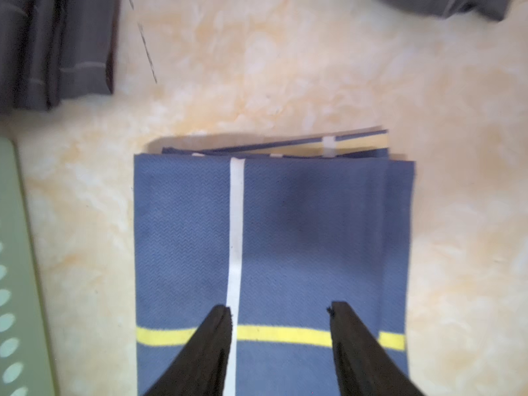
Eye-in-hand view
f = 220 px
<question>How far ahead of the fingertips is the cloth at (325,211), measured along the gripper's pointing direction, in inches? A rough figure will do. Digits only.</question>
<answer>2</answer>
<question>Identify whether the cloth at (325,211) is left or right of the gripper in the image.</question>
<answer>right</answer>
